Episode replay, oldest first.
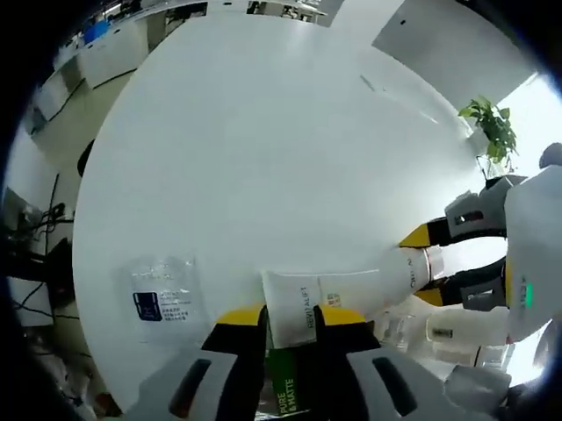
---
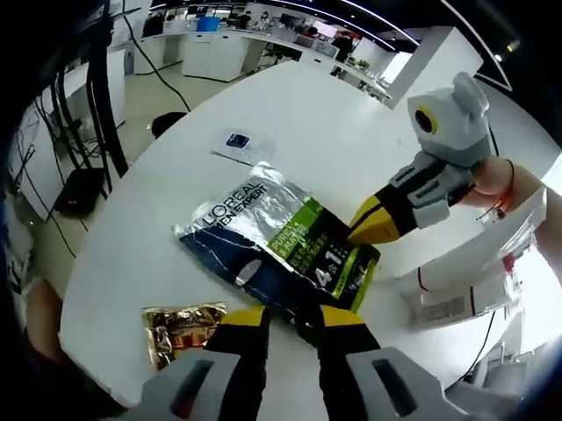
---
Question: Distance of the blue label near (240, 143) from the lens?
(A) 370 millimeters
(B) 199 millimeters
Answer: (B)

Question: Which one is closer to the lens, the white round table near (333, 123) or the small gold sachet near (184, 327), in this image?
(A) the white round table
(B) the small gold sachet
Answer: (B)

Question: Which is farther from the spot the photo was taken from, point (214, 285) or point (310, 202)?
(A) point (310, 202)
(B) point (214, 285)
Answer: (A)

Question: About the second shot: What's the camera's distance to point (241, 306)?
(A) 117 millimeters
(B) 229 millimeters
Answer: (A)

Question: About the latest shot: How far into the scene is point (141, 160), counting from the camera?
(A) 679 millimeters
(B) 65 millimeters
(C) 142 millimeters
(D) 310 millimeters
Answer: (C)

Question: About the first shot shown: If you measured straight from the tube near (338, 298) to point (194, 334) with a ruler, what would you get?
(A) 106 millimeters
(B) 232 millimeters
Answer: (A)

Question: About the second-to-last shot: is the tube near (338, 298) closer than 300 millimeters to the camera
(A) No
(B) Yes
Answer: (B)

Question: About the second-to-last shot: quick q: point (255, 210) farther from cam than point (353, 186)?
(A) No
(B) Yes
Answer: (A)

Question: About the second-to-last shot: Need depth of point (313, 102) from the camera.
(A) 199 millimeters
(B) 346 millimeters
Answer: (A)

